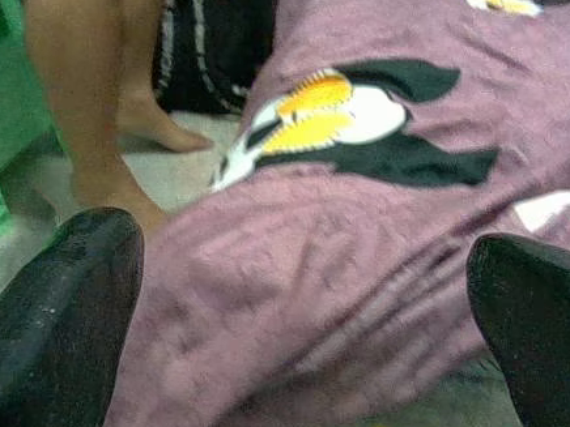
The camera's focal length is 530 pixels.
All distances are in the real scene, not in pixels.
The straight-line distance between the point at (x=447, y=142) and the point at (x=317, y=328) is 0.209 m.
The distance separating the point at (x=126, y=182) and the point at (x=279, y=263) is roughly 0.671 m.
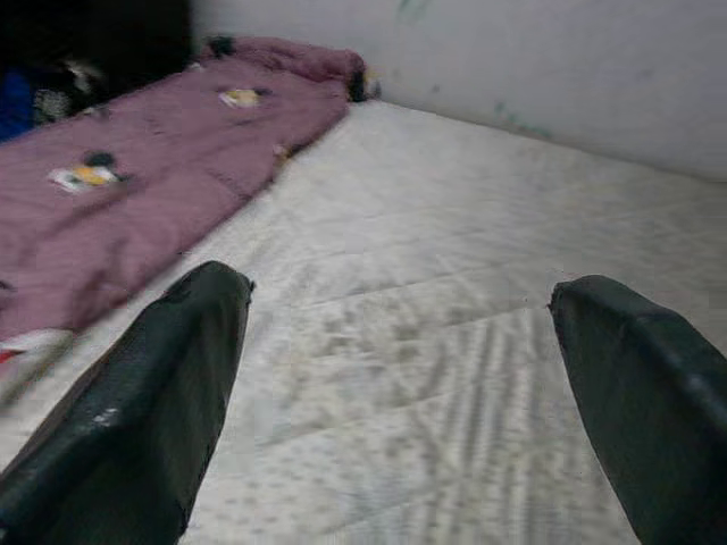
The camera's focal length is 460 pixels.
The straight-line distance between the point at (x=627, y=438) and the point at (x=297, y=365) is 0.503 m.
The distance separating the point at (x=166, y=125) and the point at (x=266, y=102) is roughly 0.261 m.
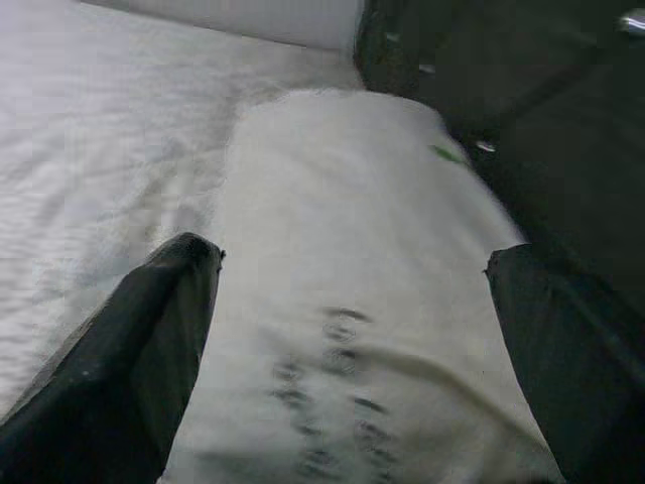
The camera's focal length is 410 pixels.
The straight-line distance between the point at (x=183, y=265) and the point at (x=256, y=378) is 0.219 m.
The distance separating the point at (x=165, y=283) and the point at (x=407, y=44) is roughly 0.875 m.
